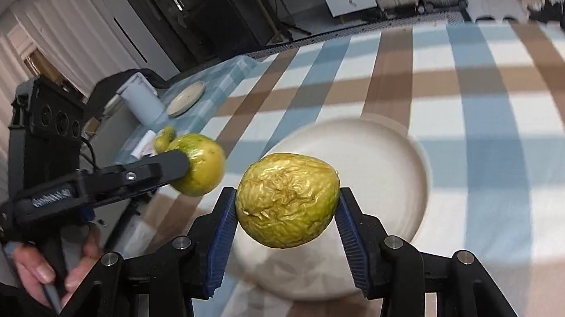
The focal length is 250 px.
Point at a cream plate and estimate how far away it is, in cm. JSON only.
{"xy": [193, 92], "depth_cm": 96.0}
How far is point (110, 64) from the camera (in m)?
2.741
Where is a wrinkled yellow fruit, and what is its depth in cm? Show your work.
Position in the image: (287, 198)
Edge pixels: (236, 195), (336, 206)
Span in the image = √((336 − 236)² + (206 − 195)²) = 101 px
Actual span ≈ 4.6 cm
Distance from the camera = focal length × actual span ÷ span in the image = 250 × 4.6 ÷ 101 = 11.4 cm
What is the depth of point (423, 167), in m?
0.192
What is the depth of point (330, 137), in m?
0.292
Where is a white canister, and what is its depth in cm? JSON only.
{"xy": [138, 92], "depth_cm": 99.5}
